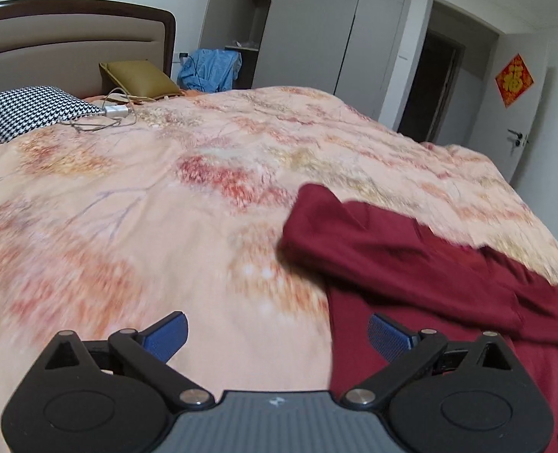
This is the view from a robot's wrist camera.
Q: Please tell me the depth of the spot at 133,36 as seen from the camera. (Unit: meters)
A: 1.26 m
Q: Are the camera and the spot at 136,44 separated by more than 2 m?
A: no
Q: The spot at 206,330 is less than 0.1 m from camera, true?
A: no
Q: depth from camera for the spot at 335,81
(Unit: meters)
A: 2.51 m
